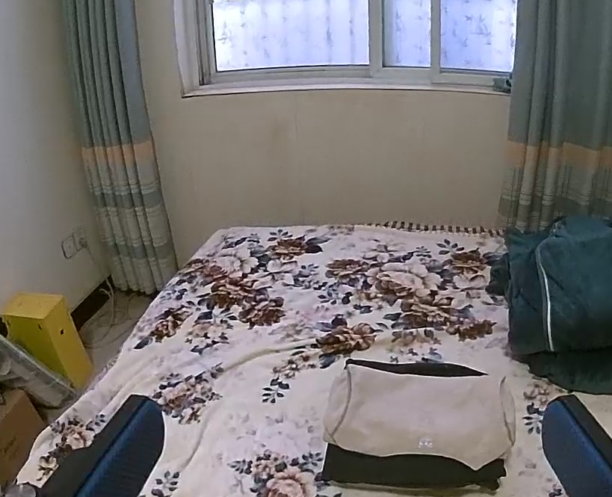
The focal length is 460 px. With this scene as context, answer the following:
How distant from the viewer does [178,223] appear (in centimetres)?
222.6

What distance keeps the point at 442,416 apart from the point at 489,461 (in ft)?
0.371

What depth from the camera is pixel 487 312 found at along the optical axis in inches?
46.30

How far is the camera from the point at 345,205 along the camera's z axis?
192.1cm

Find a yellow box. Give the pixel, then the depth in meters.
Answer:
(48, 335), 1.584 meters

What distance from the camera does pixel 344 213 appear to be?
1944 millimetres

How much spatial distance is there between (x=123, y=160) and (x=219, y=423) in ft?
4.776

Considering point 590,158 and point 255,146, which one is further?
point 255,146

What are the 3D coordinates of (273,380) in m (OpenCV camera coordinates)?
(-0.080, 0.308, 1.041)

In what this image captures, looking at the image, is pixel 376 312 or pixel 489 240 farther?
pixel 489 240

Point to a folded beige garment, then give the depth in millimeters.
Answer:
[418, 417], 725 millimeters

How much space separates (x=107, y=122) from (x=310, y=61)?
3.090 feet

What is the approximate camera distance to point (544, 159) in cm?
152.0

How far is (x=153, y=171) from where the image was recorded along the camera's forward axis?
2.063 meters

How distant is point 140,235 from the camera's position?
2.155m

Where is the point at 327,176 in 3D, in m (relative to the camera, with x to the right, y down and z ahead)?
(0.088, -0.300, 1.889)

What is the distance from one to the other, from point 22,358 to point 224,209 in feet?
3.662

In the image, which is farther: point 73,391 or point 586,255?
point 73,391

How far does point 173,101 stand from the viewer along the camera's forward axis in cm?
193.7
